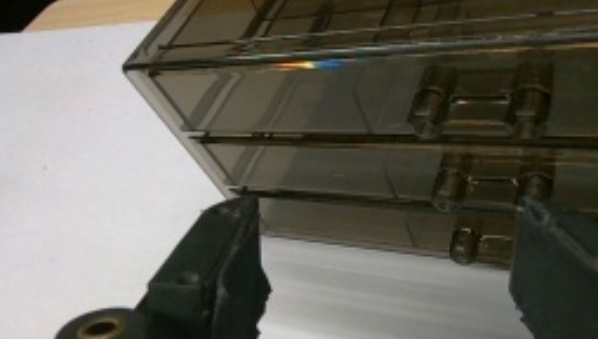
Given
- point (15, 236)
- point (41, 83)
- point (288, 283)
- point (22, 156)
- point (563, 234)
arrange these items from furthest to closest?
point (41, 83)
point (22, 156)
point (15, 236)
point (288, 283)
point (563, 234)

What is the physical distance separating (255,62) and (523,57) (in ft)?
0.254

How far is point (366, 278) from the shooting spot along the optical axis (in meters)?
0.210

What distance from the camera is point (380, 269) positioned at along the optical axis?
211 millimetres

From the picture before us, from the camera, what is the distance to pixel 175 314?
6.5cm

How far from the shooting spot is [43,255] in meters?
0.303

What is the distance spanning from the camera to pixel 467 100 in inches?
5.21

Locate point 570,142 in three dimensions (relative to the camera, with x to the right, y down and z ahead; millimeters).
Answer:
(73, -7, 131)

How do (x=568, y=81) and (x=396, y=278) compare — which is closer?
(x=568, y=81)

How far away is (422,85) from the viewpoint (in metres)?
0.137

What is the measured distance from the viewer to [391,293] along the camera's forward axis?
20.1cm

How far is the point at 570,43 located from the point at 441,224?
0.286 feet

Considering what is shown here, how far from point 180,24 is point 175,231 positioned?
0.391ft

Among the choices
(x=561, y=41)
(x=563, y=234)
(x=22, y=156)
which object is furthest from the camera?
(x=22, y=156)

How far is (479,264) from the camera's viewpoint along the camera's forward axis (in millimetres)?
194

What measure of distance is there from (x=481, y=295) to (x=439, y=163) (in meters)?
0.062

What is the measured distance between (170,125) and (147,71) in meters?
0.027

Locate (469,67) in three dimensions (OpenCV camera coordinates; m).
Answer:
(0.043, -0.026, 0.126)

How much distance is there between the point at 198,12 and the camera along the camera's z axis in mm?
203

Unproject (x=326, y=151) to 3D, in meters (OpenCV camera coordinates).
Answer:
(0.010, -0.006, 0.178)

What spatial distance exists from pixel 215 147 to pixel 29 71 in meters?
0.357

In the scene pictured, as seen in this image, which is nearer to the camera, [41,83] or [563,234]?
[563,234]
